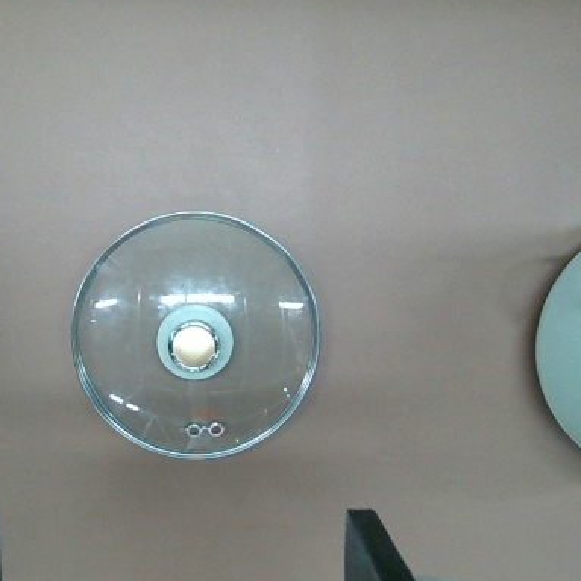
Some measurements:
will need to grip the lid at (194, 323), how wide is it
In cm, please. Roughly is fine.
I'd put it at 24cm.

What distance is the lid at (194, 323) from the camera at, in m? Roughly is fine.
The camera is 0.52m from the lid at (194, 323).

